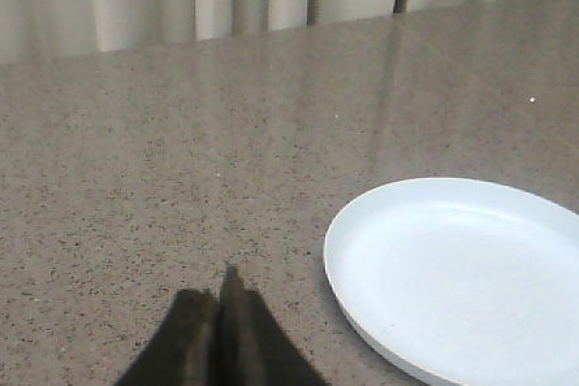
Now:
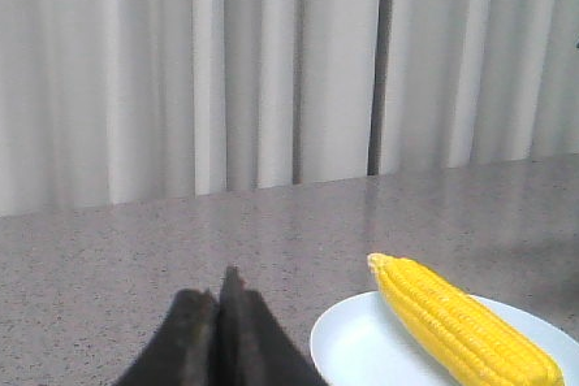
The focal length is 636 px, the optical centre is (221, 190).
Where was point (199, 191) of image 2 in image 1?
[201, 35]
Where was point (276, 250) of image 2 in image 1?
[286, 116]
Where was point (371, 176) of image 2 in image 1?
[397, 14]
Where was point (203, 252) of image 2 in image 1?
[203, 120]
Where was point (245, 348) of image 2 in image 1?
on the gripper
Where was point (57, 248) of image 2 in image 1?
[39, 112]
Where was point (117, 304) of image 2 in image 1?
[107, 189]
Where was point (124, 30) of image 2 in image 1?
out of view
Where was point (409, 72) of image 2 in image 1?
out of view
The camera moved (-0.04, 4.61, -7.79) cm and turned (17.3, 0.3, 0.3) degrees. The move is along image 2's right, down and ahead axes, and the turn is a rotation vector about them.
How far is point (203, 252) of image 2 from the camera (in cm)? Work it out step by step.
Same point in image 1: (203, 120)
Lens distortion: small
Without the rotation = (203, 120) rotated by (-17.3, -0.3, -0.3) degrees = (200, 314)
Parallax in y = 314 − 252 = 62 px
Pixels from centre = 314 − 190 = 124 px
Depth = (focal length × move down − pixels from centre × move ahead) / parallax = (636 × 4.61 − 124 × (-7.79)) / 62 = (2931.96 − (-965.96)) / 62 = 3897.92 / 62 = 62.9 cm
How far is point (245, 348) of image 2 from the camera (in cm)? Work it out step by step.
Same point in image 1: it moves with the camera, so can't triangulate
Depth ≈ 8.9 cm
